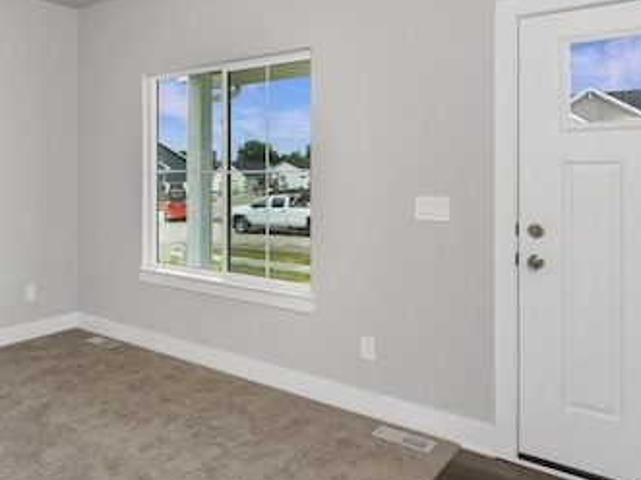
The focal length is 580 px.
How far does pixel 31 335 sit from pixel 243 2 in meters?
3.00

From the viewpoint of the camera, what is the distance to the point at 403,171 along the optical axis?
316 cm

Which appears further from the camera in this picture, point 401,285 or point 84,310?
point 84,310

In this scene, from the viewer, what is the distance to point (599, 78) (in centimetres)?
266

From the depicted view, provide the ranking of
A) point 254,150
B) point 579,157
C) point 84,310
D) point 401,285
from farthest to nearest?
point 84,310 > point 254,150 > point 401,285 > point 579,157

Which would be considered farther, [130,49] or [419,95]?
[130,49]

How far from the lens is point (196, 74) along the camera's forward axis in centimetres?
403

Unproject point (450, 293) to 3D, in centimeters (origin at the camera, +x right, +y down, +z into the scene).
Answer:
(62, 25, 311)

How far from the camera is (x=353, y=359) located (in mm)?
3425

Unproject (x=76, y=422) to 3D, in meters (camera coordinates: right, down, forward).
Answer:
(-1.30, 0.97, 3.02)

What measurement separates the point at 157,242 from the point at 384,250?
1.94m

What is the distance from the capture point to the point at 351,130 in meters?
3.30

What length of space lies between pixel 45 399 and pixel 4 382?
0.43m

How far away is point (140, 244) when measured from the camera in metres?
4.31

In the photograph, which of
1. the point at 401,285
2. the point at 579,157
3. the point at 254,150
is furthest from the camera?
the point at 254,150

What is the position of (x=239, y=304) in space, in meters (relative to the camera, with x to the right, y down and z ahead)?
(-0.55, 0.42, 3.83)

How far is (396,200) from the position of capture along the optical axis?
3.21 meters

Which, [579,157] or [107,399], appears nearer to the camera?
[579,157]

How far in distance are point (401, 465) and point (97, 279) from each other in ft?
9.35

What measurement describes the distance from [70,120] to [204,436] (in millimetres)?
2898

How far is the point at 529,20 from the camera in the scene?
9.07ft

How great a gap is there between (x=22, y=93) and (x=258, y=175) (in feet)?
6.68

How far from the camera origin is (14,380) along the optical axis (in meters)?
3.52
